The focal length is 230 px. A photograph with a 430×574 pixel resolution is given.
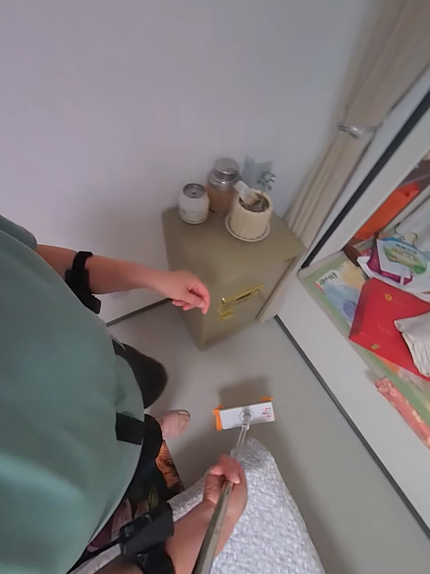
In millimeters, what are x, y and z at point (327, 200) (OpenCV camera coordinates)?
(413, -317, 845)

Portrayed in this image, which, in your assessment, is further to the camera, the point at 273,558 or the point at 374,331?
the point at 374,331

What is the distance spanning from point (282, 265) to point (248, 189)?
0.322 m

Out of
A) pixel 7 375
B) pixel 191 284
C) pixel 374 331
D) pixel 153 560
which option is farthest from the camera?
pixel 374 331

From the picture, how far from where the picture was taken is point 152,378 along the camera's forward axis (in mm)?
837

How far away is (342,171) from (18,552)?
37.96 inches

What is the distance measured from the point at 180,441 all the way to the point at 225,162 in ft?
4.482

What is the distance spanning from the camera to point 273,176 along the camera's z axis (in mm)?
841

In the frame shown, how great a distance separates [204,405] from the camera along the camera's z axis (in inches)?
53.15

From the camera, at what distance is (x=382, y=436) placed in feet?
4.053

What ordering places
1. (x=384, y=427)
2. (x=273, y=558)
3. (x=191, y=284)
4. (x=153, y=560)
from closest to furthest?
(x=153, y=560) → (x=191, y=284) → (x=273, y=558) → (x=384, y=427)

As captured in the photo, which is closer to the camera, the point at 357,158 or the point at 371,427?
the point at 357,158

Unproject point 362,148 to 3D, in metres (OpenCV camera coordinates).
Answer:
(0.426, -0.398, 0.663)

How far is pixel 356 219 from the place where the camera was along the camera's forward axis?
99.4 centimetres

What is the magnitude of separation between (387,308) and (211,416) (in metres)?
1.044

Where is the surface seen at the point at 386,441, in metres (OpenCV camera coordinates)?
(0.920, 0.828, 1.234)

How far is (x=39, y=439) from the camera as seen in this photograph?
0.595ft

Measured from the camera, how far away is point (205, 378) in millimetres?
1421

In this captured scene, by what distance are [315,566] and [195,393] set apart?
2.729 feet

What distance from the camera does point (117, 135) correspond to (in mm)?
647

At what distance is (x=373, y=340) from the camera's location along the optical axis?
0.897 m

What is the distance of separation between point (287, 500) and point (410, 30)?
48.42 inches

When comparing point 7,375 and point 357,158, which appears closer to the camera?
point 7,375
